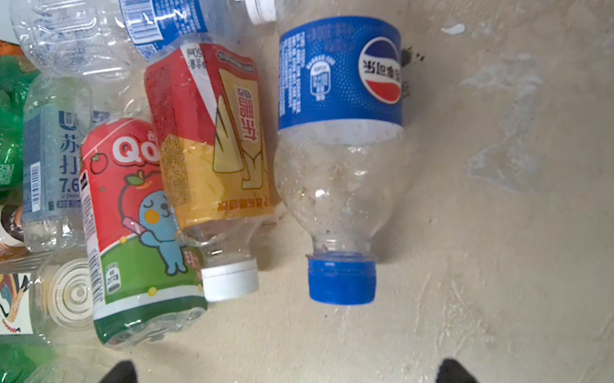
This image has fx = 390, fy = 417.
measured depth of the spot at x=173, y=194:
20.6 cm
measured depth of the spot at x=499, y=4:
18.4 cm
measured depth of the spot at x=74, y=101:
27.8 cm
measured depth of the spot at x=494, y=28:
18.5 cm
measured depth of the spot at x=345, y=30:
16.2 cm
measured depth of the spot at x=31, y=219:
27.9 cm
